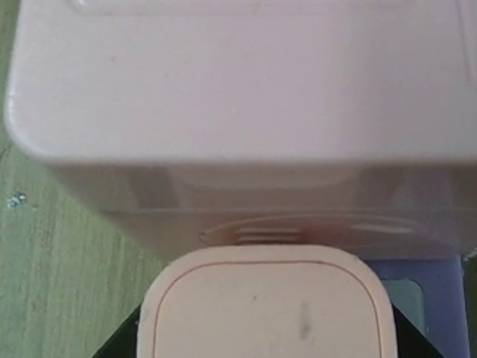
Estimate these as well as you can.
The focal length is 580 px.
[request] What planar nudge makes the fingers point straight at the pink socket block at pixel 306,27?
[reply] 0.003 metres right; 0.058 metres up
